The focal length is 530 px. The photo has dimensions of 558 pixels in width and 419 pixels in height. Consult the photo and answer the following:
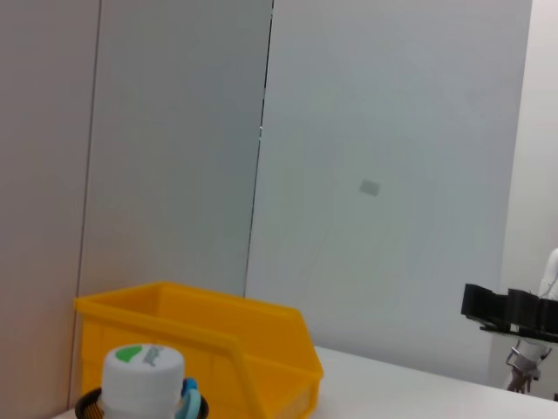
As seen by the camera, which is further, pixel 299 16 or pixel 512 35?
pixel 299 16

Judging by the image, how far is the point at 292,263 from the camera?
90.5cm

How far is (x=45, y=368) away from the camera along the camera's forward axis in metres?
0.52

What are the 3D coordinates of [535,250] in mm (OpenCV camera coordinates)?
(1182, 173, 2418)

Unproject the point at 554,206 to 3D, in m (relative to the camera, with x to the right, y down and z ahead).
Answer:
(1.253, -0.024, 2.389)

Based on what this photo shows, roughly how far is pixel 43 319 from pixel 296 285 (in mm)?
469

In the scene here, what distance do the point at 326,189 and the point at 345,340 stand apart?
0.25 meters

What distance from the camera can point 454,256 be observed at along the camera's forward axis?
81.0 centimetres

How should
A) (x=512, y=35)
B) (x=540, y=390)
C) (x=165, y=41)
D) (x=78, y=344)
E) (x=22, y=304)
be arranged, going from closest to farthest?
(x=22, y=304), (x=78, y=344), (x=165, y=41), (x=512, y=35), (x=540, y=390)

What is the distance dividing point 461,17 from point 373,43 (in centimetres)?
13.2

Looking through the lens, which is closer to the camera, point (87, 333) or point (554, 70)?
point (87, 333)

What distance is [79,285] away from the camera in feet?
1.81

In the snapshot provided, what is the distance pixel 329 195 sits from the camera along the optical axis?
2.881ft

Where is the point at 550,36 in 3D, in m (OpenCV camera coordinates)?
(1.246, -0.790, 2.408)

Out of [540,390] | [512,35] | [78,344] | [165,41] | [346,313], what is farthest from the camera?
[540,390]

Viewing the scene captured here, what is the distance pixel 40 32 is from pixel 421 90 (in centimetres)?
55.4

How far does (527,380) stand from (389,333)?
4.523ft

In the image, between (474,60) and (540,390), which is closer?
(474,60)

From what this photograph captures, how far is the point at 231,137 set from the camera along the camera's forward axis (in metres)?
0.83

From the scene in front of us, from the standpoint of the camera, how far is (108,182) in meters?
0.58

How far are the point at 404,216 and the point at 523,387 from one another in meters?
1.48

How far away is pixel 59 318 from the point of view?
0.53m

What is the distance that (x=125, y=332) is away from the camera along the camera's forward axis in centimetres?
49.9
